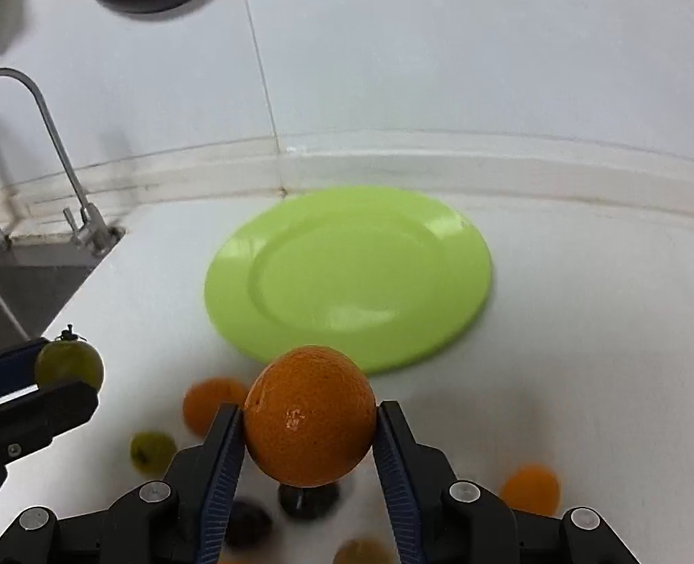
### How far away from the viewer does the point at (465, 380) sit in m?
0.246 m

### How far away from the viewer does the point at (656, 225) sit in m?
0.350 m

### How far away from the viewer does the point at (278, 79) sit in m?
0.386 m

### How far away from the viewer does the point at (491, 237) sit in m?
0.355 m

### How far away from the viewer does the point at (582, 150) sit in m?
0.367 m

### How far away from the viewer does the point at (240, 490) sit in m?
0.203 m

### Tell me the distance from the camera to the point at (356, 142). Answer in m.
0.419 m

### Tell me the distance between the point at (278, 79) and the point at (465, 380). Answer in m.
0.331 m

